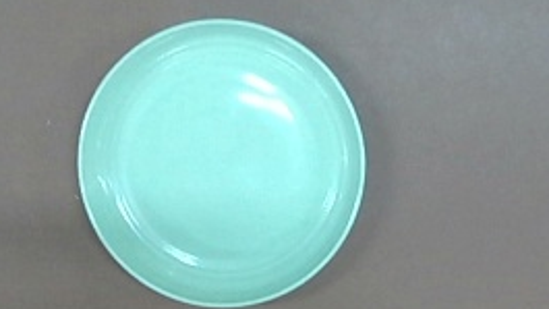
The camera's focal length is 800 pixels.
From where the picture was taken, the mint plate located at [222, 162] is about 22.5 in away.
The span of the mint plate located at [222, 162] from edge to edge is 7.9 in.
